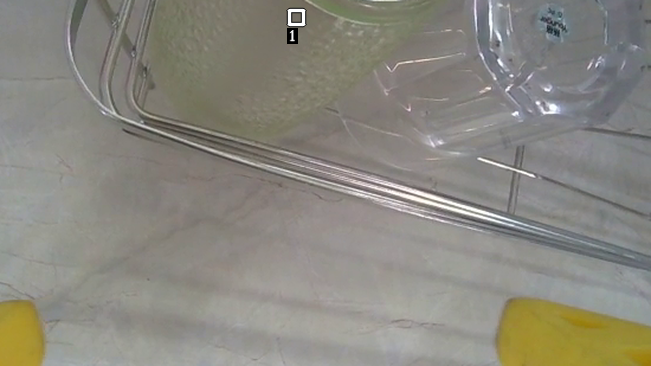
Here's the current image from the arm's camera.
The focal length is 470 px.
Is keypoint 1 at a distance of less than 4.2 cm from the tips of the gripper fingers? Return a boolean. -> False
